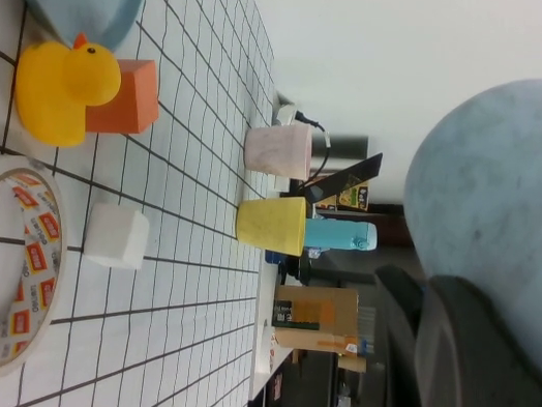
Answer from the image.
Reading the image line by line, starting at the top like a page of text, which of the white cube near (117, 231) or the yellow duck comes later? The white cube.
With a dark bar growing down from the image's top, would the white cube near (117, 231) stay uncovered longer than the yellow duck? Yes.
